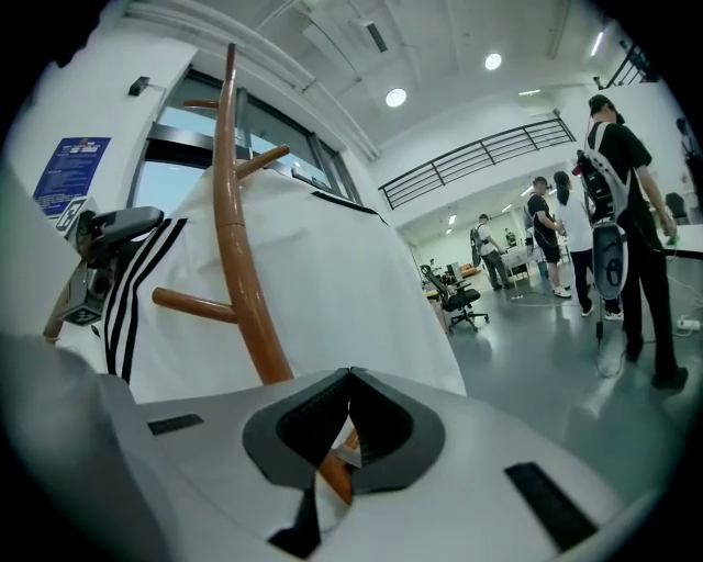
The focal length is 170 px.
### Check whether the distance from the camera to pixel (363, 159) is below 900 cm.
yes

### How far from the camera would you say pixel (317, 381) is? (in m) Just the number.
0.086

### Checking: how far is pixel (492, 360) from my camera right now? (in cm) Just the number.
131.6

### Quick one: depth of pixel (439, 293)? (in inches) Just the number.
100.1

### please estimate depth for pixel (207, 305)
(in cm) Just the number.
12.7

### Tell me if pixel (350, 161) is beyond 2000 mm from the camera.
yes

